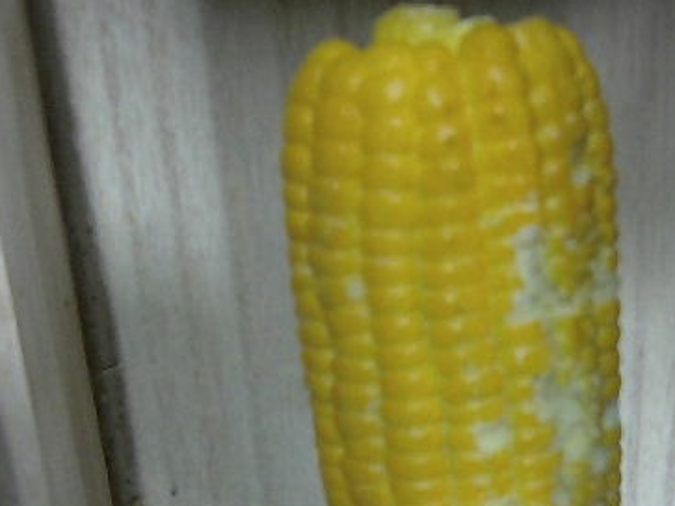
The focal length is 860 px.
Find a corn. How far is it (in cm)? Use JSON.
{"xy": [449, 149], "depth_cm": 10.6}
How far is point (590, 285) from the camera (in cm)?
11.9
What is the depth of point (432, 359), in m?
0.12
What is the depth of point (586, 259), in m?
0.12
